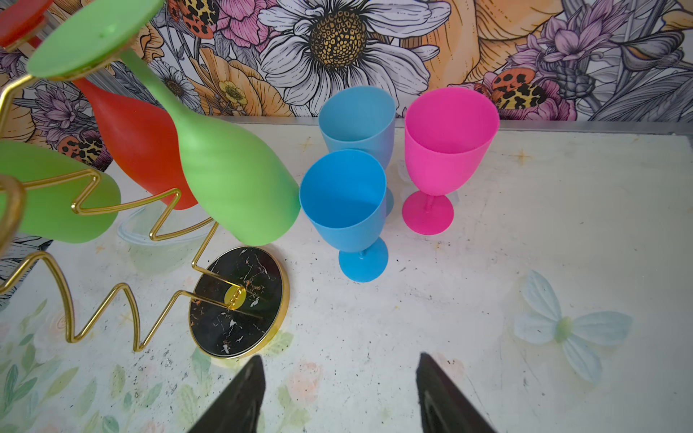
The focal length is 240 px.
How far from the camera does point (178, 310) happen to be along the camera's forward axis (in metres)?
0.397

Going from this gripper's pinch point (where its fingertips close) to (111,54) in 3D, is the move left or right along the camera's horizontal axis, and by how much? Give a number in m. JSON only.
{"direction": "left", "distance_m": 0.095}

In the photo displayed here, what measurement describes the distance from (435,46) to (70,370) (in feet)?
2.480

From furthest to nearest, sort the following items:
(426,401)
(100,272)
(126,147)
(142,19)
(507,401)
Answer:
(100,272), (507,401), (126,147), (142,19), (426,401)

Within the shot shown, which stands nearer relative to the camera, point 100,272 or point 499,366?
point 499,366

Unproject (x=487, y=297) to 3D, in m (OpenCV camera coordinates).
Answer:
(0.189, 0.082, 0.308)

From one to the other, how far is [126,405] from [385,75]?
2.076 ft

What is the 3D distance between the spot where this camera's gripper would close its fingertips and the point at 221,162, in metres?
0.151

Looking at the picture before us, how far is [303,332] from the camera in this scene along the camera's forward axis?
0.339 m

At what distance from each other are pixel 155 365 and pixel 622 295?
623mm

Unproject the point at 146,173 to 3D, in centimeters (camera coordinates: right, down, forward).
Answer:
(-19.2, -5.3, 24.1)

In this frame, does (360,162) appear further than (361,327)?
No

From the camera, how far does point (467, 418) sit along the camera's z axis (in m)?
0.063

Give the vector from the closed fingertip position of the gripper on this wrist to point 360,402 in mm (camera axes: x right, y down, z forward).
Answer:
(26, 144, 196)

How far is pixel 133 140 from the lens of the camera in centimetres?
22.4

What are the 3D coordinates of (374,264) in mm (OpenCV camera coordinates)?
(51, 49, 355)

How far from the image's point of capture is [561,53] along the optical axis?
33.9cm

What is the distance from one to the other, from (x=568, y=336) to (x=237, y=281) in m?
0.430

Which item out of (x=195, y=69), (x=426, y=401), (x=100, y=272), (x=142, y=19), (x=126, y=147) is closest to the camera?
(x=426, y=401)

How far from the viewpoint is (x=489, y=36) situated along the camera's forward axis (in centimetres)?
34.3

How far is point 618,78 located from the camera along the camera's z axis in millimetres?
345

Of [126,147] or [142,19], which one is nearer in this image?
[142,19]

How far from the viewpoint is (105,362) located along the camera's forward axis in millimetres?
386

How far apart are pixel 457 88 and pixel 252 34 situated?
1.257 ft

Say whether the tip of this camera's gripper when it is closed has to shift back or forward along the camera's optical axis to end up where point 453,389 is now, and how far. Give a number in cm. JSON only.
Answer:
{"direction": "back", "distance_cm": 2.0}

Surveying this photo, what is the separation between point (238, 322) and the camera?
0.345 metres

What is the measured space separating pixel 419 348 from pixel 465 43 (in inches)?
16.08
